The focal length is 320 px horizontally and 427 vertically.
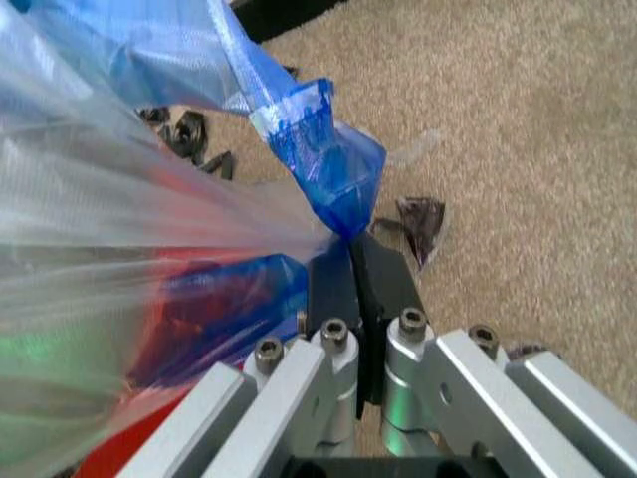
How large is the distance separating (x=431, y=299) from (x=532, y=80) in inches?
6.36

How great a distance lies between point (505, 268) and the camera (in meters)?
0.23

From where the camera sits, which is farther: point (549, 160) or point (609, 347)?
point (549, 160)

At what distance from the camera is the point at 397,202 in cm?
28.4

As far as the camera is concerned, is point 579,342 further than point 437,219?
No

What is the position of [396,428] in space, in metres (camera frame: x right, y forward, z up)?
(0.024, 0.095, -0.042)

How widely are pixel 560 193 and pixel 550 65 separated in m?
0.09

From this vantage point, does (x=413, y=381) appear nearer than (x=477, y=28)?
Yes

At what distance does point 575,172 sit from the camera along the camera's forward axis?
232 mm

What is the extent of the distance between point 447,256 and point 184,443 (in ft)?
0.77

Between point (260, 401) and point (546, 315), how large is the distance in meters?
0.23

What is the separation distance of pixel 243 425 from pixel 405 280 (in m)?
0.07

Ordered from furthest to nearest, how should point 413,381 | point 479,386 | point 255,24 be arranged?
point 255,24 > point 413,381 > point 479,386

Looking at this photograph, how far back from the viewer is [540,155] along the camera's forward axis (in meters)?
0.25

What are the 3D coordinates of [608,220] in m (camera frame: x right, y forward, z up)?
(0.199, 0.216, 0.011)

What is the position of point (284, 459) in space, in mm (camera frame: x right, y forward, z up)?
(-6, 62, -32)

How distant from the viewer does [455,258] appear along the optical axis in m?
0.25

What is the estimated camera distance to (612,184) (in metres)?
0.22

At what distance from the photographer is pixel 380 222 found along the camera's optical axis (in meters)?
0.29

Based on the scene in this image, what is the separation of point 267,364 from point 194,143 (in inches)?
15.25

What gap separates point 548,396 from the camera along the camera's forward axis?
6.9 cm

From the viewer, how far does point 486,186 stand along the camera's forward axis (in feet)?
0.84

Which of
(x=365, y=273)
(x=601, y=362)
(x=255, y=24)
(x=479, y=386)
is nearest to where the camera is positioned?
(x=479, y=386)
